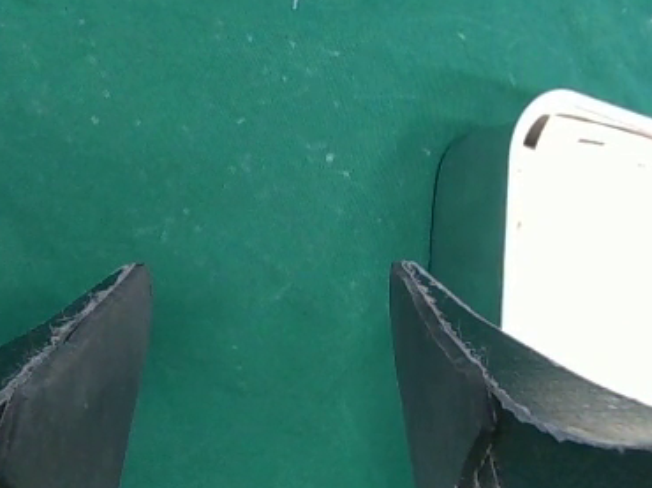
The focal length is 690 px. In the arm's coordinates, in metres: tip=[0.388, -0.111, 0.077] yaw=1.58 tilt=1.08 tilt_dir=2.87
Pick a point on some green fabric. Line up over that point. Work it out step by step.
Green fabric: at (34, 67)
Spot straight below the gripper: (178, 275)
Offset right in the image ≈ -0.044 m
Offset up in the image ≈ 0.056 m
Image right, in the arm's axes = (cos(yaw), sin(yaw)) = (cos(1.58), sin(1.58)) = (-0.009, 1.000)
Image up, in the arm's axes = (-sin(yaw), cos(yaw)) = (-1.000, -0.009)
Move = offset right · image right + offset up · image up = -0.044 · (-0.009, 1.000) + 0.056 · (-1.000, -0.009) = (-0.056, -0.045) m
New position = tip + move = (0.388, -0.111) + (-0.056, -0.045) = (0.332, -0.156) m
Length of the move = √((-0.056)² + (-0.045)²) = 0.072 m
Lined up before moving (within 0.02 m)? 0.072 ≥ 0.02, so no
